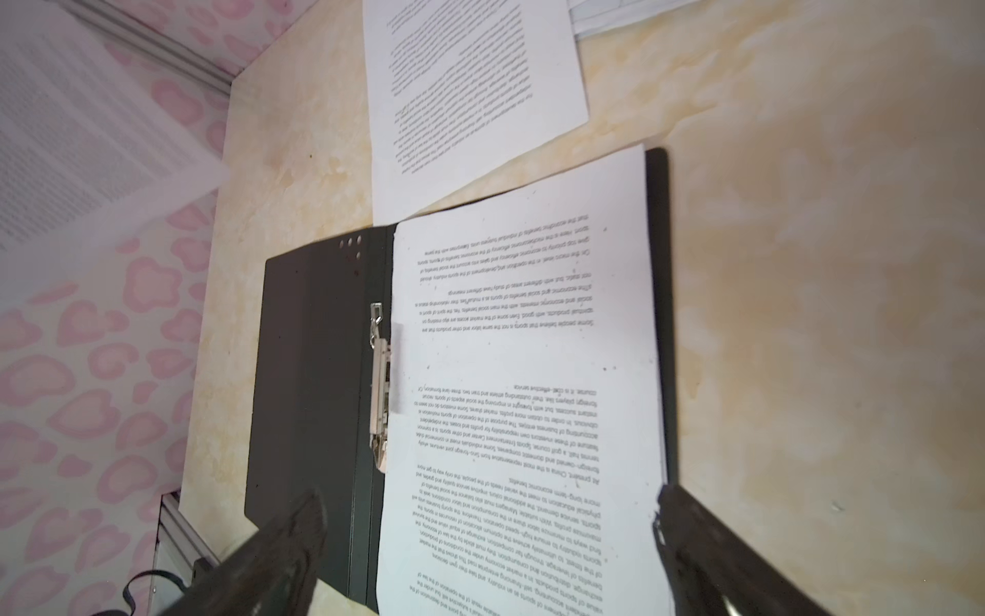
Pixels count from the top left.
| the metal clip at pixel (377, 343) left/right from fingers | Left 86 mm. |
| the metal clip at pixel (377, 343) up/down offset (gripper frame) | Down 57 mm. |
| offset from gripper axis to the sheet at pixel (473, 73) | Left 9 mm and up 120 mm. |
